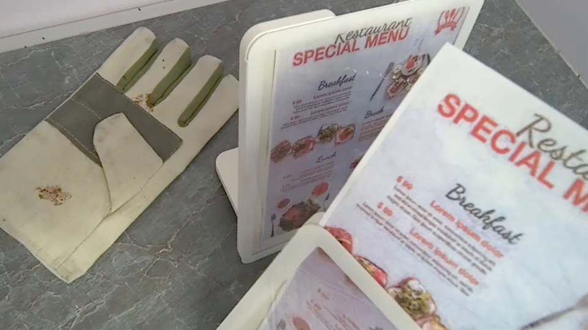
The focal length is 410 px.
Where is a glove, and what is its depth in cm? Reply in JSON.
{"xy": [76, 181], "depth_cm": 38.7}
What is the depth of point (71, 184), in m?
0.385
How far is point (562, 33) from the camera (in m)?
0.615
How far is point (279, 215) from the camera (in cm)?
34.8
